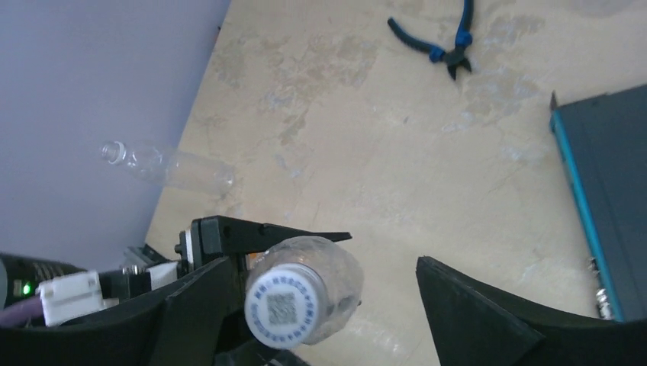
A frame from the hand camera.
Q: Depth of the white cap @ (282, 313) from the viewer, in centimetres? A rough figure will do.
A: 12 centimetres
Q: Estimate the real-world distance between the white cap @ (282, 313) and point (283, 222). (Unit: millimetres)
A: 415 millimetres
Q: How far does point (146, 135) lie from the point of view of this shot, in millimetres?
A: 676 millimetres
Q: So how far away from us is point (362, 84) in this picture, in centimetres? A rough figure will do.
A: 50 centimetres
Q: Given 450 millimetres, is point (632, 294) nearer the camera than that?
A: Yes
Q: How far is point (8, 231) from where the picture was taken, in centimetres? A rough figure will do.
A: 55 centimetres
